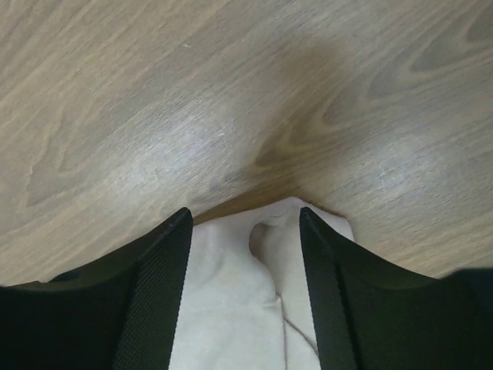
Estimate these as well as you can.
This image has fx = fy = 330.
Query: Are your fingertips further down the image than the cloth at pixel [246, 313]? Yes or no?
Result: No.
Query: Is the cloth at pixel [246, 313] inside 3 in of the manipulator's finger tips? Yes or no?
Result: No.
